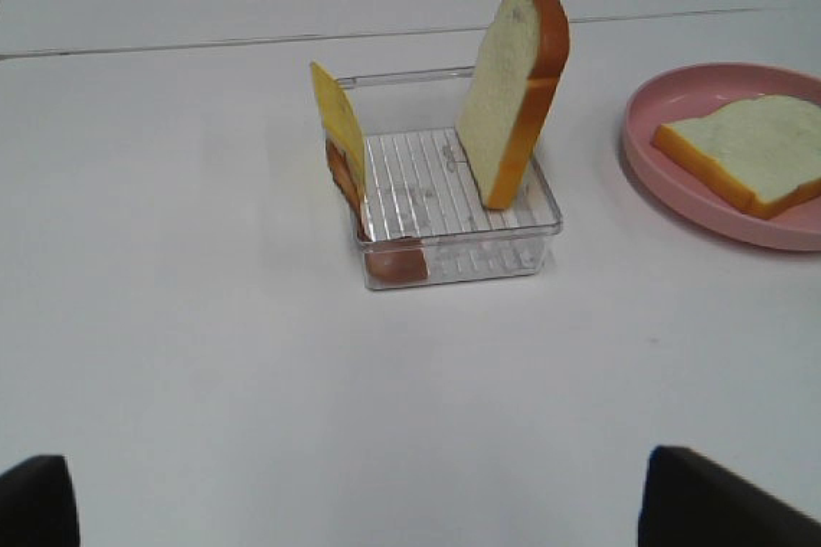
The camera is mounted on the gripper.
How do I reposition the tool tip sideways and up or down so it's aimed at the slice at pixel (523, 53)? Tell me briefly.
That's 11.3 cm right and 6.6 cm up.
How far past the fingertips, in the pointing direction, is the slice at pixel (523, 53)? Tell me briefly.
39.2 cm from the fingertips.
